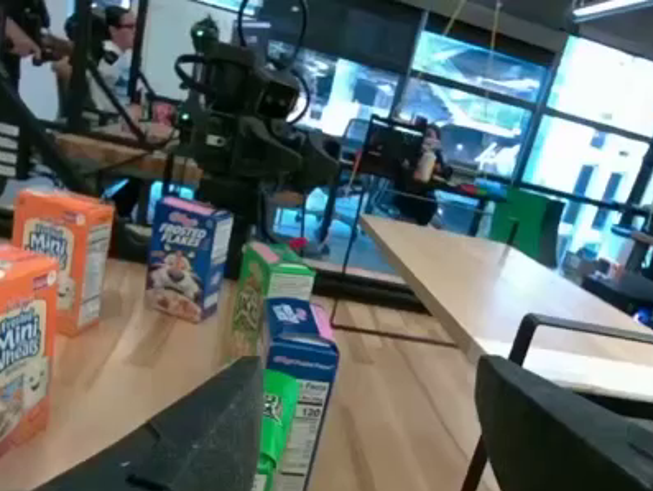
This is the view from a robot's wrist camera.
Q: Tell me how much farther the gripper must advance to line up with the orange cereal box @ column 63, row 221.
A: 363mm
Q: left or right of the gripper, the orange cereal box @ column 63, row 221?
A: left
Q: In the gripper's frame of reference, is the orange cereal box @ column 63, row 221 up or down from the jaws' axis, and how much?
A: down 49mm
